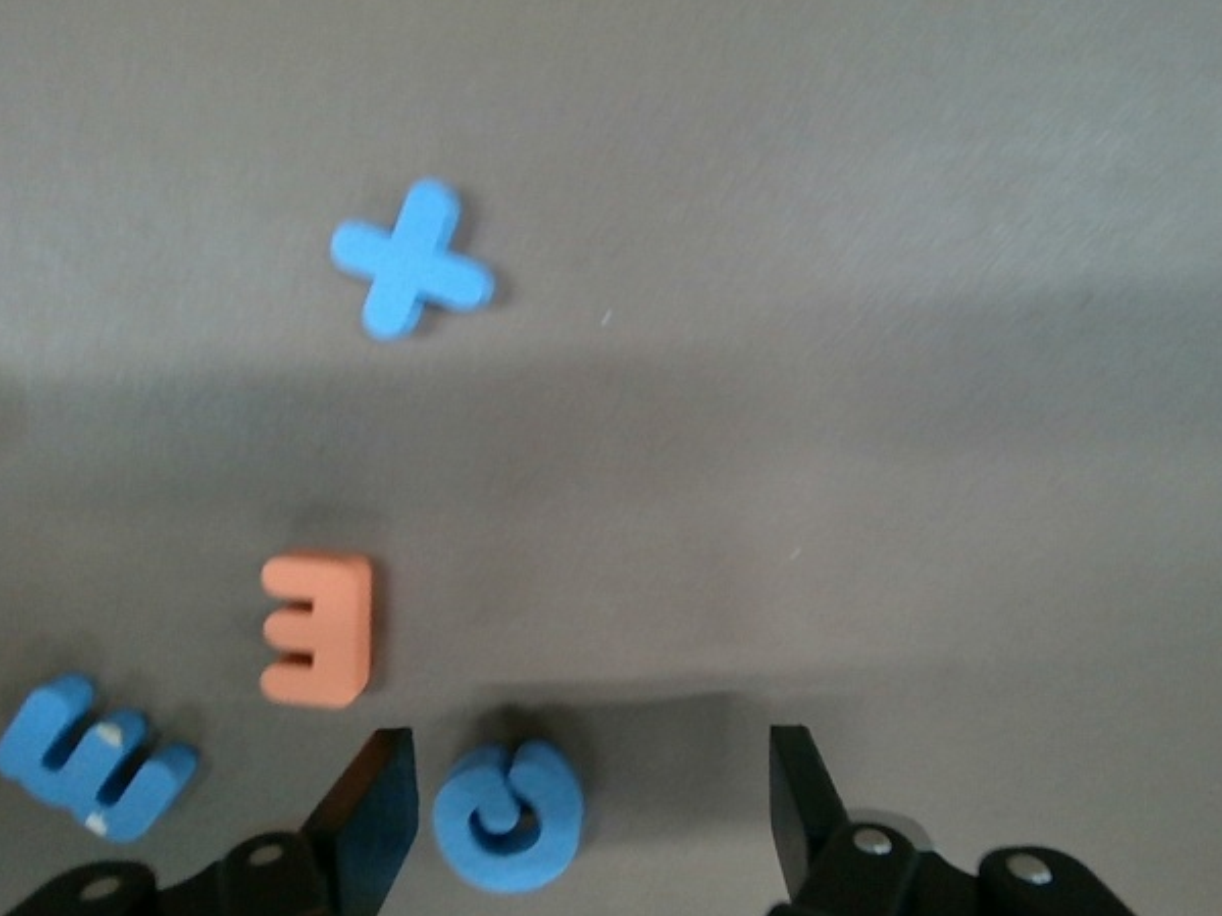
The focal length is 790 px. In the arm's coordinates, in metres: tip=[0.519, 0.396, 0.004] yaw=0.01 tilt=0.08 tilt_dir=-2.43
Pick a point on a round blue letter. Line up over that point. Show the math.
Round blue letter: pixel (508, 815)
Going straight down, the gripper lands at: (595, 735)
Offset right in the image ≈ -0.018 m
Offset up in the image ≈ -0.015 m
Image right, in the arm's axes = (cos(yaw), sin(yaw)) = (cos(0.01), sin(0.01)) = (1.000, 0.010)
Image up, in the arm's axes = (-sin(yaw), cos(yaw)) = (-0.010, 1.000)
Move = offset right × image right + offset up × image up = -0.018 × (1.000, 0.010) + (-0.015) × (-0.010, 1.000) = (-0.018, -0.015) m
Target = tip + move = (0.519, 0.396) + (-0.018, -0.015) = (0.501, 0.381) m
Distance to move = √((-0.018)² + (-0.015)²) = 0.023 m
Already lined up (within 0.02 m)? 0.023 ≥ 0.02, so no
